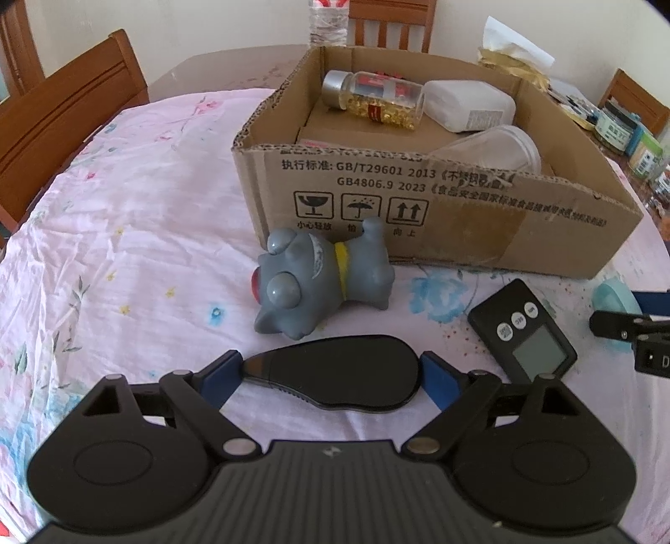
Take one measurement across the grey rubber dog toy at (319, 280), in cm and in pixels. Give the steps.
True size ≈ 7.0 cm
Endpoints: (252, 288), (394, 272)
Size in the image = √((394 - 252)² + (288 - 272)²) = 143 px
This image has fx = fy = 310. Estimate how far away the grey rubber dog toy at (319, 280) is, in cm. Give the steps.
Depth = focal length · true size / size in the image = 310 · 7.0 / 143 = 15.2 cm
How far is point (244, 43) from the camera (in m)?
0.960
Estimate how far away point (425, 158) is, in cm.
12.5
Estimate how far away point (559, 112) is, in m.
0.203
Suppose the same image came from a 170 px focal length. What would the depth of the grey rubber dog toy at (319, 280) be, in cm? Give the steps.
Depth = focal length · true size / size in the image = 170 · 7.0 / 143 = 8.3 cm
